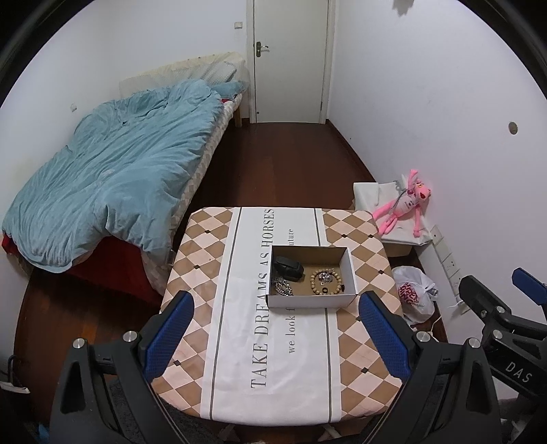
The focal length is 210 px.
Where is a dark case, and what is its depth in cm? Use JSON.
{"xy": [289, 267], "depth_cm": 44.6}
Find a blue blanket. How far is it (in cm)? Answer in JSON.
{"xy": [116, 177], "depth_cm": 47.4}
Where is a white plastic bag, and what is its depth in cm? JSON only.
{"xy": [413, 290], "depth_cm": 70.0}
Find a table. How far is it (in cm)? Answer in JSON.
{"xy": [355, 345], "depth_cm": 36.7}
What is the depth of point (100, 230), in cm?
43.1
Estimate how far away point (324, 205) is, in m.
1.324
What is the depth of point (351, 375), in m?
0.325
